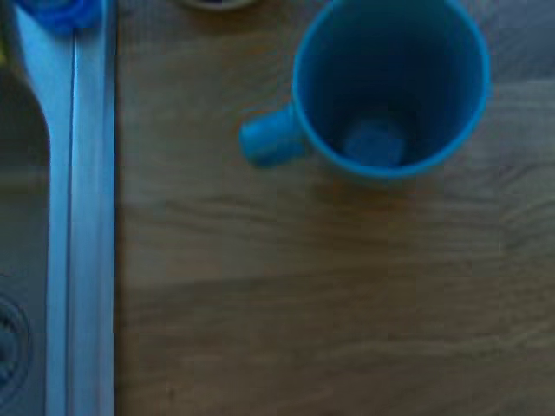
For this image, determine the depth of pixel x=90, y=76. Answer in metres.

~0.342 metres.

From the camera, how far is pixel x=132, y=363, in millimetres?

~317 millimetres.

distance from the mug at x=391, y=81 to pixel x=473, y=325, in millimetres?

~148 millimetres.

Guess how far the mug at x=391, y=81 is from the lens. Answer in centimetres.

~29.5 centimetres.

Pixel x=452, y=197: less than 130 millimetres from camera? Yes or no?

No.

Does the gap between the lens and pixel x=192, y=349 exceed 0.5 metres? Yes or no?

No.

